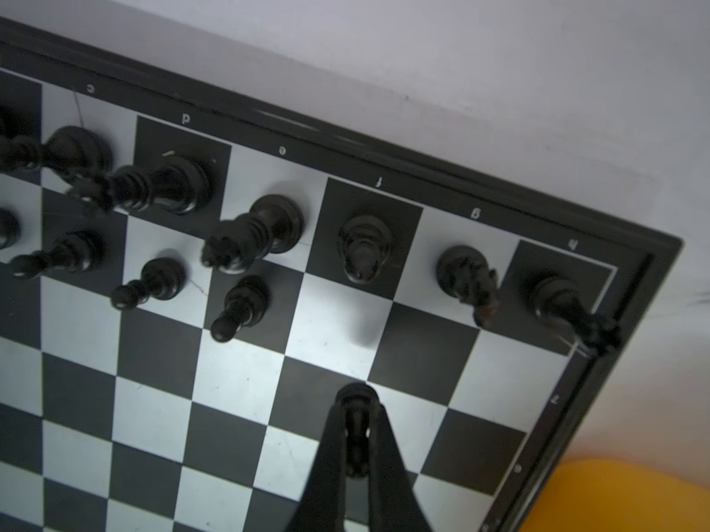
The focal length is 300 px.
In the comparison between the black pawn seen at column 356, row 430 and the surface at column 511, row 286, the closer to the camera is the black pawn seen at column 356, row 430.
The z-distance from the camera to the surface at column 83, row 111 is 10.5 cm.
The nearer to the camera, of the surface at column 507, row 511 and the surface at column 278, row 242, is the surface at column 278, row 242.
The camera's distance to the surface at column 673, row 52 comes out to 10.3 cm.
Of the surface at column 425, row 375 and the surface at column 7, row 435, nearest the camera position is the surface at column 425, row 375.
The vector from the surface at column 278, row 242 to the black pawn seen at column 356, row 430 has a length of 6.0 cm.
